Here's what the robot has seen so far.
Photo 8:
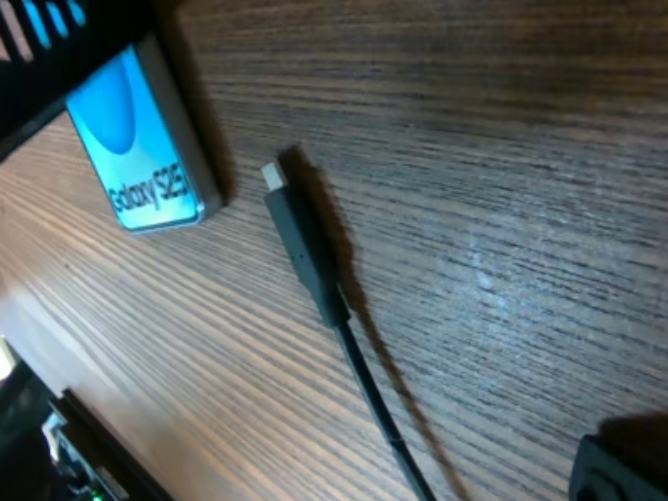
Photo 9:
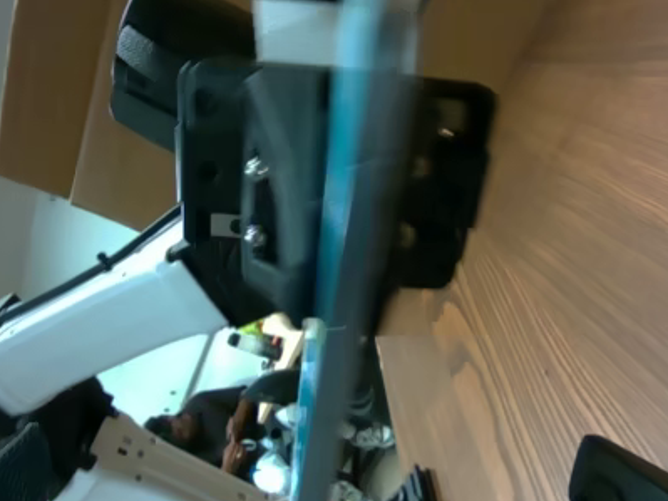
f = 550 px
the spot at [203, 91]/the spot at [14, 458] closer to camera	The spot at [14, 458]
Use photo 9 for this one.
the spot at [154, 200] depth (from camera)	92.6 centimeters
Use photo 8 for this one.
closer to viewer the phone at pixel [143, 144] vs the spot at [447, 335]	The spot at [447, 335]
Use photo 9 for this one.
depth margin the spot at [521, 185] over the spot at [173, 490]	26.5 centimeters
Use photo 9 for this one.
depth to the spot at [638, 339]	40.4 centimeters
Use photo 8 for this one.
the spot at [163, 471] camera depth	35.4 centimeters
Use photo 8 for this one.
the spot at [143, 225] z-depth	17.2 centimeters
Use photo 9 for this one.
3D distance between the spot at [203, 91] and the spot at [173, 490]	34.3 centimeters
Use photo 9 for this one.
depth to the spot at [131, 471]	38.8 centimeters
